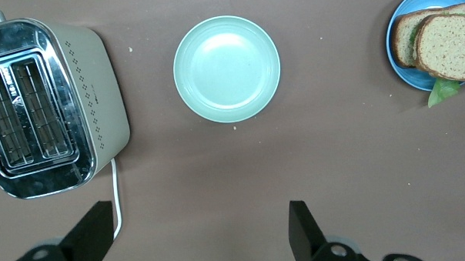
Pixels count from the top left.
> What translation, sideways and vertical only, points the jaws at the blue plate located at <226, 60>? Roughly is fine.
Slide 2 centimeters to the right and 9 centimeters up.
> Estimate the gripper-frame move that brings the fingertips to the toaster. Roughly is fine.
The toaster is 23 centimeters to the left, 0 centimeters up and 26 centimeters forward.
